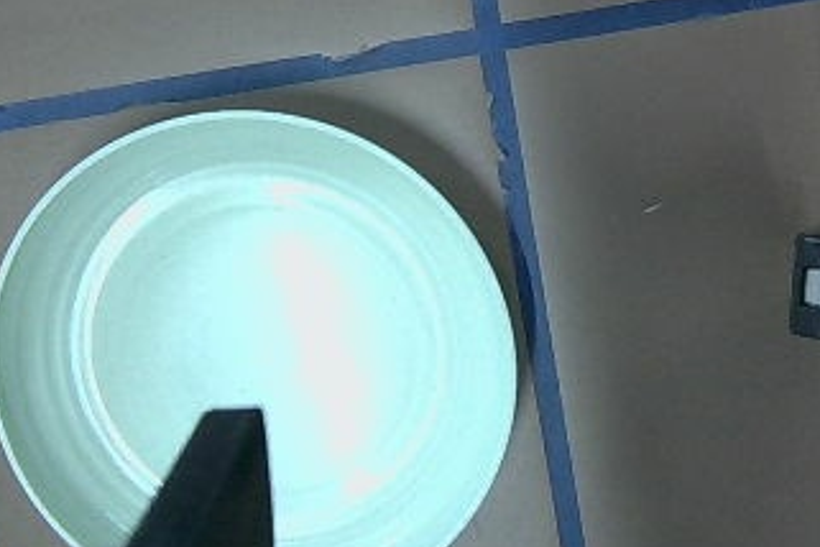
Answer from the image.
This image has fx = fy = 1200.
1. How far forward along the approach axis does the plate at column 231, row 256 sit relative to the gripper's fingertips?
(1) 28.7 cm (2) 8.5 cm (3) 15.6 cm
(1) 28.7 cm
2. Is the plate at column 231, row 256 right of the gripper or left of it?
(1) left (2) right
(1) left
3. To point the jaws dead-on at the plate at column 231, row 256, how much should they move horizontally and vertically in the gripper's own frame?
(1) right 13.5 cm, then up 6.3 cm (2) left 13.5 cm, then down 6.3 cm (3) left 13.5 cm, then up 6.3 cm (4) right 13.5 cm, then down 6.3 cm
(2) left 13.5 cm, then down 6.3 cm
